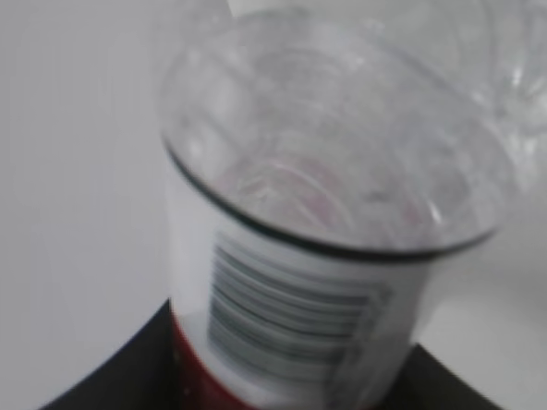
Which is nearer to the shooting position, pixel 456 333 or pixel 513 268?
pixel 513 268

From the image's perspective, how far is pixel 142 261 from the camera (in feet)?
1.010

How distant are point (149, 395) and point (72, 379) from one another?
0.253m

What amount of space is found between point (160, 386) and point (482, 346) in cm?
24.9

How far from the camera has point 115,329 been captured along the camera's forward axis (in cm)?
30.2

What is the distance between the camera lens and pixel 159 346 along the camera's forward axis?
3.45 inches

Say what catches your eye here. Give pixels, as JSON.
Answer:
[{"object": "bottle", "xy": [322, 217]}]

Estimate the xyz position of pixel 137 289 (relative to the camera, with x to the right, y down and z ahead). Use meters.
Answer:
(-0.092, 0.057, 0.307)

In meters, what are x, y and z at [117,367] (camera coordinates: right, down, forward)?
(-0.027, 0.028, 0.080)

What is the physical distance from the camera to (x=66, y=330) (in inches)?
11.44

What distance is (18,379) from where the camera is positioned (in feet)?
0.902

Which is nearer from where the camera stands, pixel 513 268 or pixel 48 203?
pixel 513 268

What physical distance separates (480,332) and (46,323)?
26.3cm

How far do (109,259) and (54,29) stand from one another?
162mm

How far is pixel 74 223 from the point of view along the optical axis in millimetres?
299

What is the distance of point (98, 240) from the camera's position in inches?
11.94

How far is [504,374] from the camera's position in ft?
0.878

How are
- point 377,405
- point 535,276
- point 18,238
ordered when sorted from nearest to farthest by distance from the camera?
point 377,405 < point 535,276 < point 18,238
